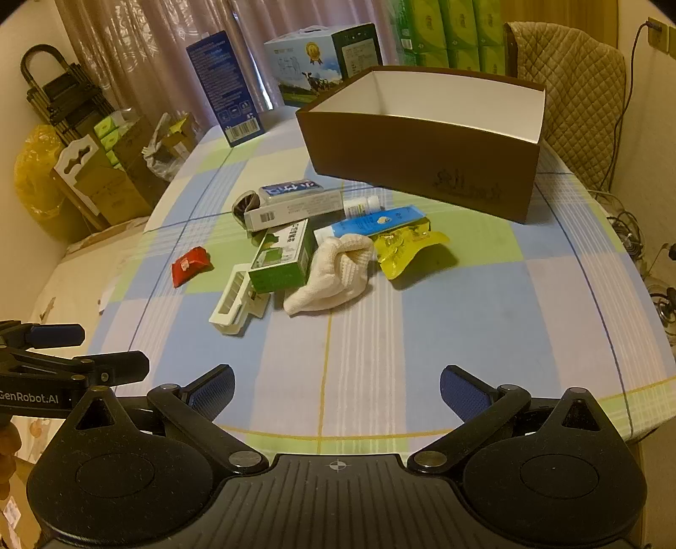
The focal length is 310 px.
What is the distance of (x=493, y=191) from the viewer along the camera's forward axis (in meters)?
0.338

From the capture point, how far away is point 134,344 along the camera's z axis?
14.75 inches

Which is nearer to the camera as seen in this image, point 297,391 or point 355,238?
point 297,391

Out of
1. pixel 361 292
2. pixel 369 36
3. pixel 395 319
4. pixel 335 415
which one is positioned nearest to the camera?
pixel 335 415

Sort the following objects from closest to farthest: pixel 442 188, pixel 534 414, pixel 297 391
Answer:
pixel 534 414 → pixel 297 391 → pixel 442 188

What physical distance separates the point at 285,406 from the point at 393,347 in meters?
0.117

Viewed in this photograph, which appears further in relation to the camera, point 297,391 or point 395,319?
point 395,319

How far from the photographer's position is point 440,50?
48.4 centimetres

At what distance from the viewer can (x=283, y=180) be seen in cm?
52.2

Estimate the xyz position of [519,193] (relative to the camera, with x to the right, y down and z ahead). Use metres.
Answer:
(0.214, -0.117, 0.316)

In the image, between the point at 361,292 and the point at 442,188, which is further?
the point at 442,188

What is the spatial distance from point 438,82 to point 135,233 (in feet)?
3.987

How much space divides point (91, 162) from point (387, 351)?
1.553m

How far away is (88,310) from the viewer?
91.7 centimetres

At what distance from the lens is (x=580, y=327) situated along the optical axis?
9.90 inches

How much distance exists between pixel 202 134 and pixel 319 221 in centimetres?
111.3

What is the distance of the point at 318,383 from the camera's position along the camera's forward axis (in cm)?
29.0

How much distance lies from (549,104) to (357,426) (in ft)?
2.882

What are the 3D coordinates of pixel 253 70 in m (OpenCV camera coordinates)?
(-0.435, -1.140, 1.291)

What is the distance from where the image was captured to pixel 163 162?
1.114 metres

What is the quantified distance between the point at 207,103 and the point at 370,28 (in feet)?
4.499

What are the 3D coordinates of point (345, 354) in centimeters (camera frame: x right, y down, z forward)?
(0.8, 6.0, 30.3)

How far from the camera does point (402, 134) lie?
35.0 cm
